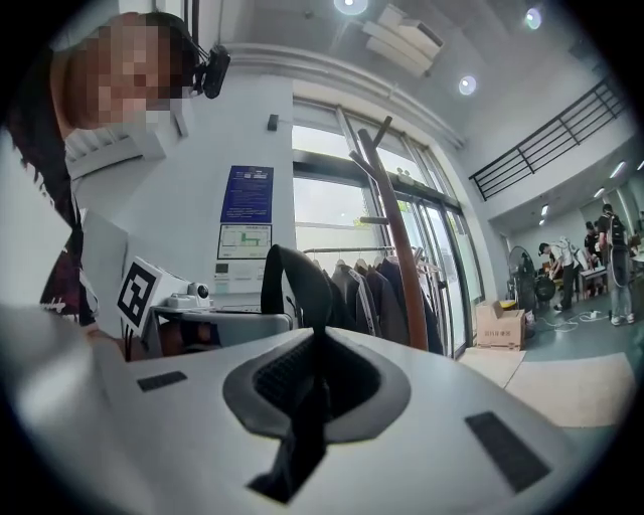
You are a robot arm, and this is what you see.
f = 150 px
Depth estimate for the surface at <194, 310>, please.
Answer:
Roughly 13.4cm.
Given the surface at <425, 133> and the surface at <186, 255>, return the one farther from the camera.
Answer:
The surface at <425, 133>.
The surface at <283, 192> and the surface at <422, 128>: how much farther off is the second one?
Answer:
Roughly 161.8cm.
Depth of the surface at <346, 279> from the viewer?
Answer:
Roughly 76.8cm.
camera to the surface at <357, 250> distance pls
Answer:
Roughly 94.9cm.
